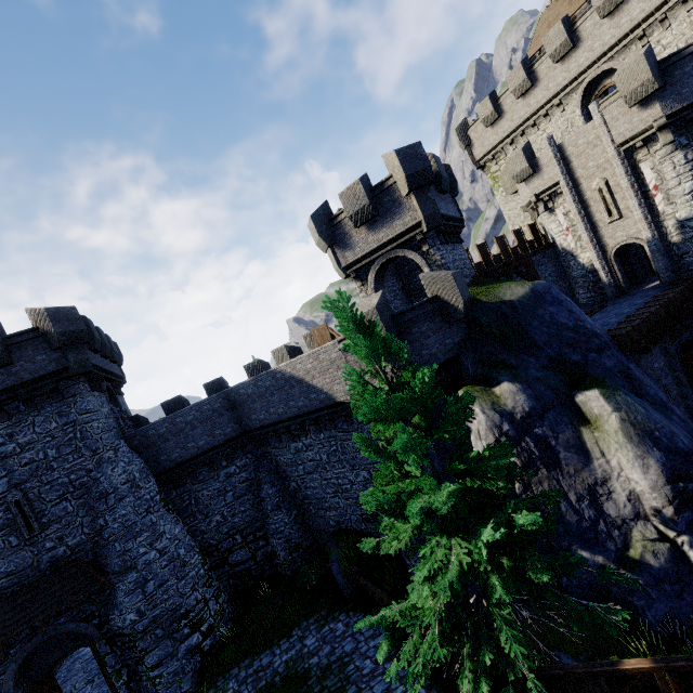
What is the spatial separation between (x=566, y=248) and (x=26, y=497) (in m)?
33.2

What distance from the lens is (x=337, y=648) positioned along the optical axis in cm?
1277

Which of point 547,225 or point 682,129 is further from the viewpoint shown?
point 547,225

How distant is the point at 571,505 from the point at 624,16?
27418 millimetres

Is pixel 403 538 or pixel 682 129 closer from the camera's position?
pixel 403 538

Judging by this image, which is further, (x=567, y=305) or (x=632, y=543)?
(x=567, y=305)

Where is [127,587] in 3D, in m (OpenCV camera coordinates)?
(-9.51, 10.45, 15.02)

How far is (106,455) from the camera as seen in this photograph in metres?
16.1

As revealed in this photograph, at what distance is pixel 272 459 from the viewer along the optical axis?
64.2 ft

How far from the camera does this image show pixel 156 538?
1595cm

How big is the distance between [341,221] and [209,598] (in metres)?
19.5

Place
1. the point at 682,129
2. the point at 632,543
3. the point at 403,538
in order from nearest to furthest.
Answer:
the point at 403,538, the point at 632,543, the point at 682,129

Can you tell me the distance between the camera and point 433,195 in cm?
1644

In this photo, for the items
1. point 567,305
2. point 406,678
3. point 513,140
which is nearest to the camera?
point 406,678

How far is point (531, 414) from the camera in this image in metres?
11.9

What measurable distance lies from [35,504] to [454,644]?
1733cm

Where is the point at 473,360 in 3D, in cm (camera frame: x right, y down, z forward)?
(498, 53, 1356)

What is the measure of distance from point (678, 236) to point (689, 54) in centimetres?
861

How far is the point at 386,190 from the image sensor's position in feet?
53.1

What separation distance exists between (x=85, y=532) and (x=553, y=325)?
22110 millimetres

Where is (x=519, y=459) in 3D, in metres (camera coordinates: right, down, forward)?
(5.72, 3.75, 11.47)

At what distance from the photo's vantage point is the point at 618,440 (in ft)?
35.9

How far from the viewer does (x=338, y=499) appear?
17.7 meters
